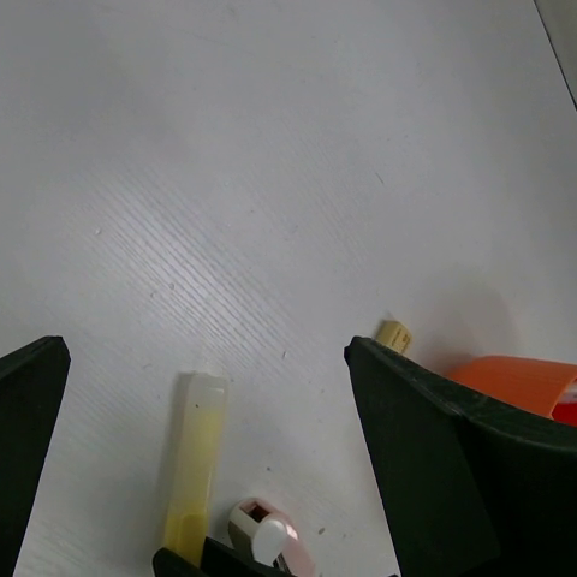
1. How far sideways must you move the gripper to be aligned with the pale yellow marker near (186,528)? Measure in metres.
left 0.016 metres
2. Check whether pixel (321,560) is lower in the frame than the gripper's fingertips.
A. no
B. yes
B. yes
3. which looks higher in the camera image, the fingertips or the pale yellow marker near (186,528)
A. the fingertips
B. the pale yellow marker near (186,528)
A. the fingertips
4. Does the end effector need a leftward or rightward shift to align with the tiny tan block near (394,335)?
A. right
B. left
A. right
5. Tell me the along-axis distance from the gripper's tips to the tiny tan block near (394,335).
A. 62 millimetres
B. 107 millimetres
B. 107 millimetres
